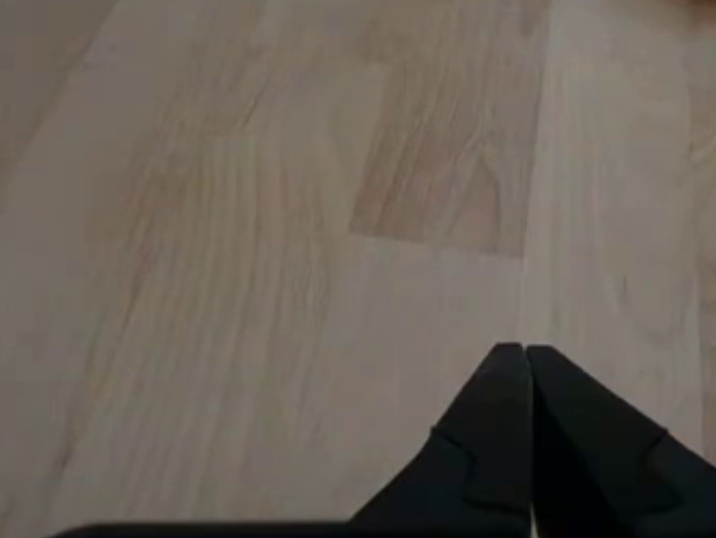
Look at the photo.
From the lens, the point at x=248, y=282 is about 0.17 m away.
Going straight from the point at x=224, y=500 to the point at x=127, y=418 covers 0.03 m.
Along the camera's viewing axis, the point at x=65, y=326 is 0.17 m out.
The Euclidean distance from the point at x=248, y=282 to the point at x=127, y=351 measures 0.03 m.
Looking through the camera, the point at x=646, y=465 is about 0.06 m away.
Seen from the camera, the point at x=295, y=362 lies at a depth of 0.16 m.
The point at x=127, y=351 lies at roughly 0.16 m from the camera.
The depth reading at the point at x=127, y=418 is 0.15 m.
